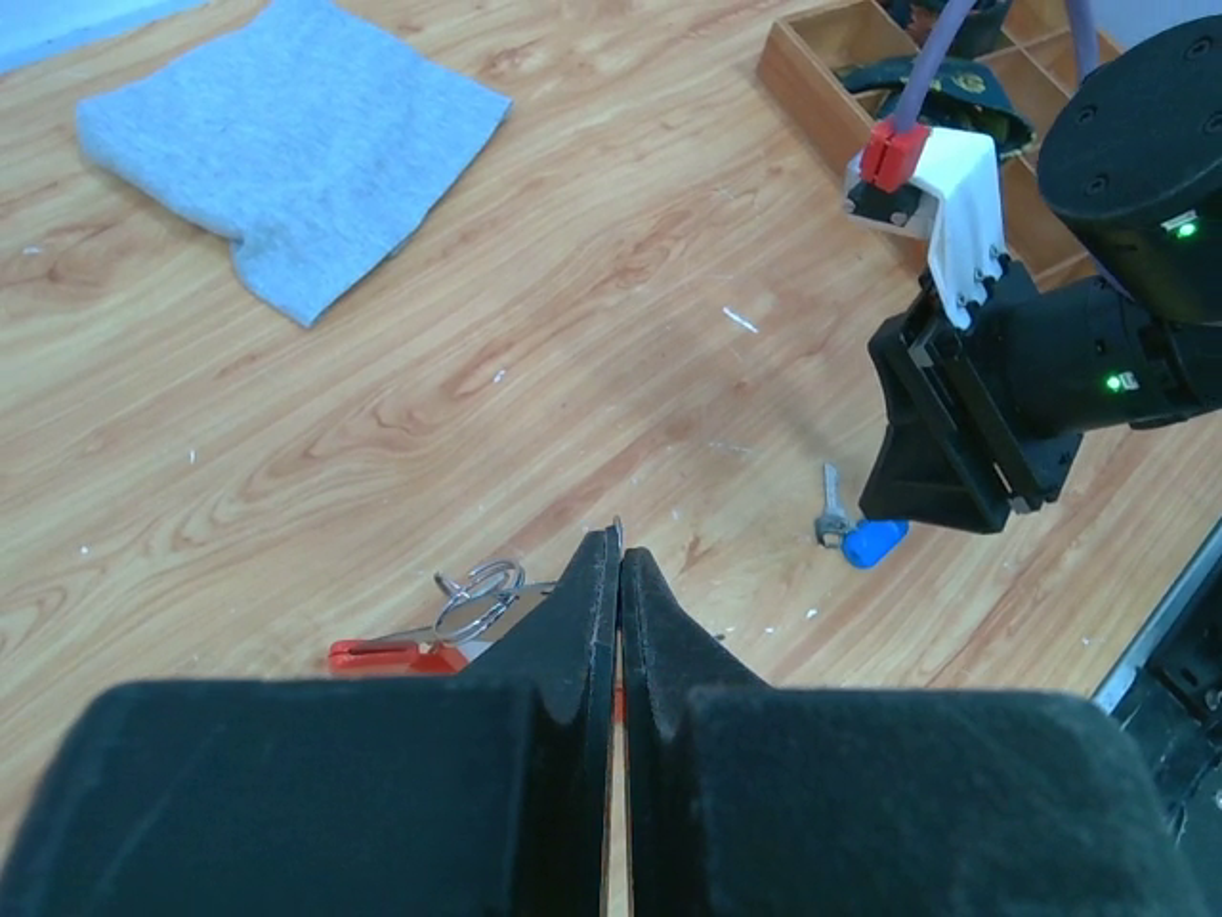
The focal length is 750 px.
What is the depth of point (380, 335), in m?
0.426
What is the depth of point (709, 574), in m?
0.401
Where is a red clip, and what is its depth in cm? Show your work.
Location: (892, 153)
Endpoints: (867, 143), (917, 163)
Apparent size = √((917 − 867)² + (163 − 143)²) = 54 px
Physical size ≈ 1.9 cm
Depth = focal length × physical size ÷ apparent size = 750 × 1.9 ÷ 54 = 26.4 cm
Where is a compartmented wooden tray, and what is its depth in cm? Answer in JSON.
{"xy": [846, 33], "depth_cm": 56.4}
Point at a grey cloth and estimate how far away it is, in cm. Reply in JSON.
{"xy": [302, 134], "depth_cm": 44.8}
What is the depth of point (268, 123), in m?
0.446
